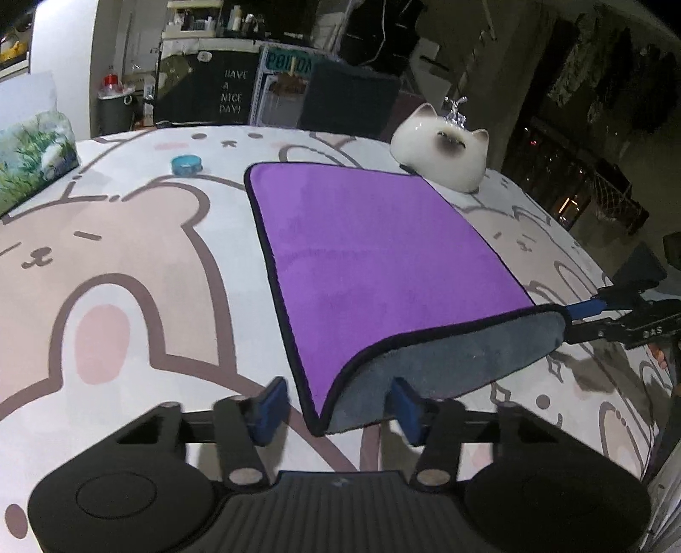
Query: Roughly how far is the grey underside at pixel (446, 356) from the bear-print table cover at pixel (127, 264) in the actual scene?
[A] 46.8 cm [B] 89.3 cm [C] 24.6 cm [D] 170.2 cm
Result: [C] 24.6 cm
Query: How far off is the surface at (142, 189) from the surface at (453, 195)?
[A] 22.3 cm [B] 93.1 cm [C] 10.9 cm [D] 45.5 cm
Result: [D] 45.5 cm
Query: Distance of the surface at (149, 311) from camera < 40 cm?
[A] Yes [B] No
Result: [A] Yes
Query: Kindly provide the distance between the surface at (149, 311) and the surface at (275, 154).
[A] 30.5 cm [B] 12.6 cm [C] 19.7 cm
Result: [A] 30.5 cm
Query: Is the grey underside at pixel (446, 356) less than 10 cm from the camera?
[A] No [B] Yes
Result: [A] No
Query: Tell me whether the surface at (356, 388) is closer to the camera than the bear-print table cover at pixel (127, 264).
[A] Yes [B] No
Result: [A] Yes
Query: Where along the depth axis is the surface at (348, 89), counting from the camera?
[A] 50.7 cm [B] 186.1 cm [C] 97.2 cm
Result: [C] 97.2 cm
